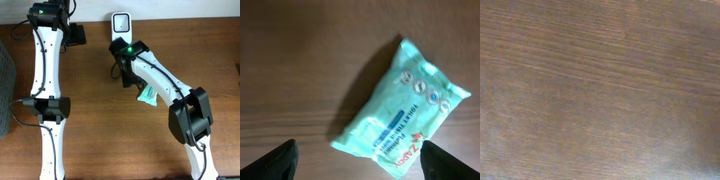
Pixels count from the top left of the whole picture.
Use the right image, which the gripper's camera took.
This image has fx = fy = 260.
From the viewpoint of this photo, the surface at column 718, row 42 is 27.6 centimetres away.
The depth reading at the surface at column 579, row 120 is 29.4 centimetres.
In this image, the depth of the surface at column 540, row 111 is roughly 29.2 centimetres.
